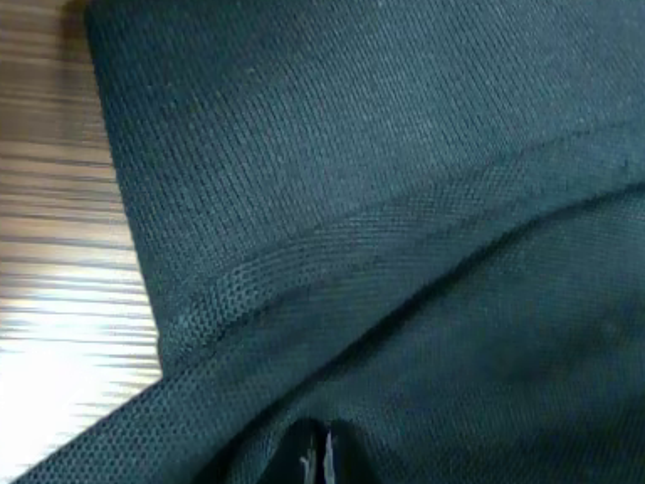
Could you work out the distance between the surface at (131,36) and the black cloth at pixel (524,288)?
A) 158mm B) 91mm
B
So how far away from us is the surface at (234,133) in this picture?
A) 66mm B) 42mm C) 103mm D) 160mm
C
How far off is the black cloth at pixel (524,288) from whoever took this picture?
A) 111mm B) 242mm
A
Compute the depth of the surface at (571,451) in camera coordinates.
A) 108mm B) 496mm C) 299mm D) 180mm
A
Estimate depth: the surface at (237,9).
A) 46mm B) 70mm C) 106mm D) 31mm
C
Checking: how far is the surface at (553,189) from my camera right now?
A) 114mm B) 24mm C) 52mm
A
